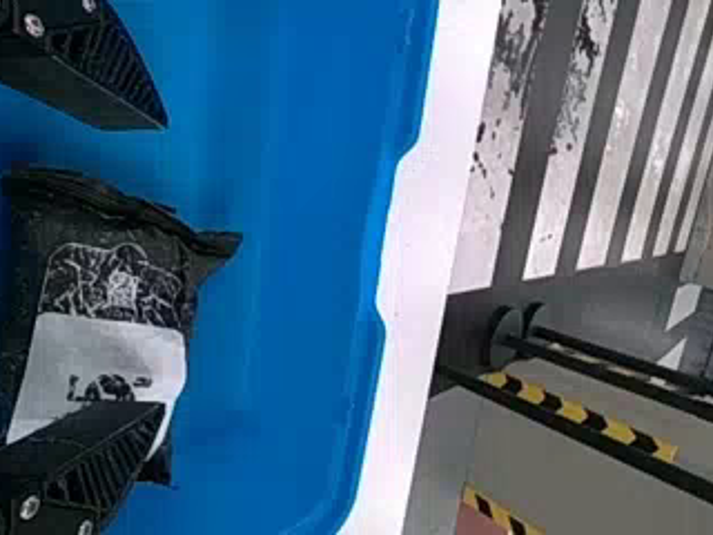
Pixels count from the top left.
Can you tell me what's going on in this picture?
Two black gripper fingers are open over a blue bin with a white rim that has a dark package with a white label in it, beside a grey area with pale stripes and yellow-and-black hazard markings.
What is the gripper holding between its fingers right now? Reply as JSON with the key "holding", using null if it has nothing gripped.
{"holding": null}
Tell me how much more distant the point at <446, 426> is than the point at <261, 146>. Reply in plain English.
The additional distance from the camera to the point at <446, 426>, beyond the point at <261, 146>, is 196 centimeters.
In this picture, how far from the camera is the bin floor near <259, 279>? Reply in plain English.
The bin floor near <259, 279> has a depth from the camera of 26 centimeters.
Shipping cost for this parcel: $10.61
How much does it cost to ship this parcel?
Shipping costs $10.61.
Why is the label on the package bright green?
The label on the package is white, not green.
